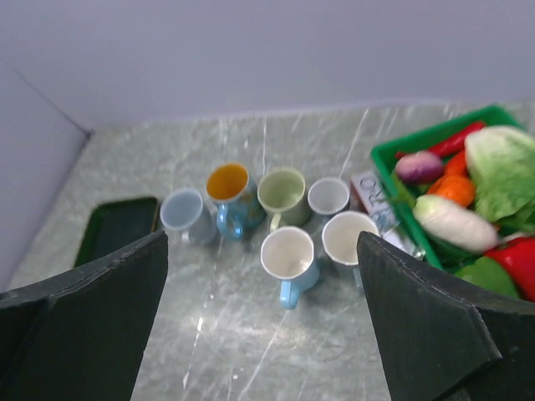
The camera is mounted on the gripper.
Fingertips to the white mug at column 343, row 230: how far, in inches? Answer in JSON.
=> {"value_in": 14.3}
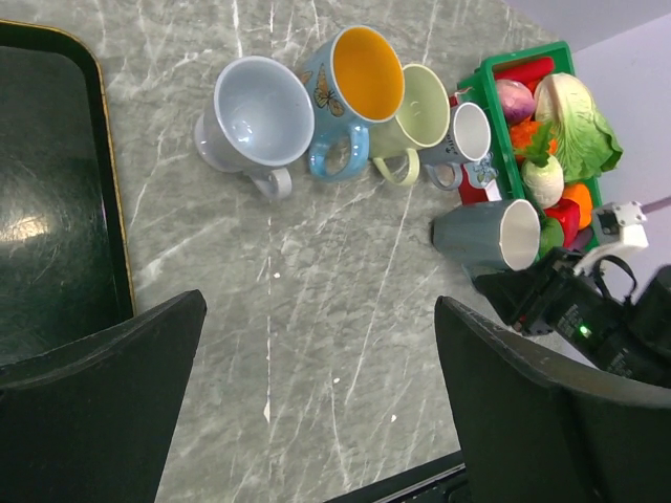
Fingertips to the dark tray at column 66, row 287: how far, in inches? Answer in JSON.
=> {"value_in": 10.5}
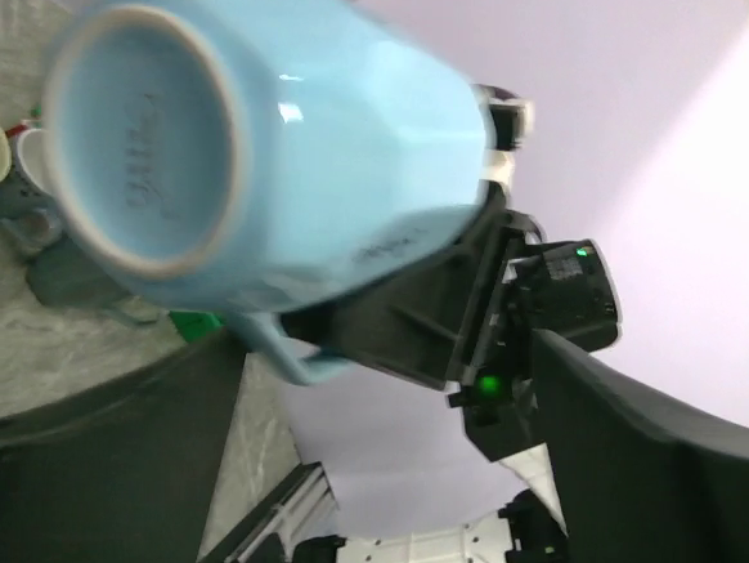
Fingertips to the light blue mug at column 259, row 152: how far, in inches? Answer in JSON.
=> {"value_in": 3.1}
